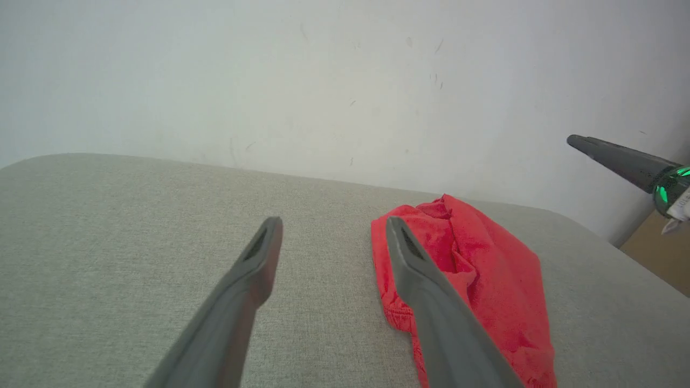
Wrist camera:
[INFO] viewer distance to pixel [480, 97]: 0.578 meters
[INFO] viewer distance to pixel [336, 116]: 0.561 meters
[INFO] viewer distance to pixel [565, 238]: 0.456 meters
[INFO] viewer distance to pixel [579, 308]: 0.294 meters
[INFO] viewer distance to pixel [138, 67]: 0.462 meters
